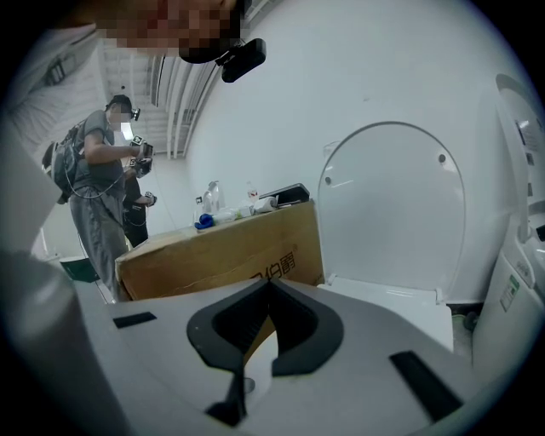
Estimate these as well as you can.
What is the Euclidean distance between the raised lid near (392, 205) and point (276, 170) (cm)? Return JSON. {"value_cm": 74.1}
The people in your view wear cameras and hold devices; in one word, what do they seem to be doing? Recording
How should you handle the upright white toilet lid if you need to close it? Hold it near its edge and lower it slowly so it doesn't slam.
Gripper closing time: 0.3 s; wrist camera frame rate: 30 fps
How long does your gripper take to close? 0.3 s
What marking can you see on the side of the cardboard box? Dark printed characters
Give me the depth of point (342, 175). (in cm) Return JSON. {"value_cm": 29.8}
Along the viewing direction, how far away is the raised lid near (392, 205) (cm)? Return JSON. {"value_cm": 22.2}
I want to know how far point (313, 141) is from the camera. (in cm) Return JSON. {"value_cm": 60.6}
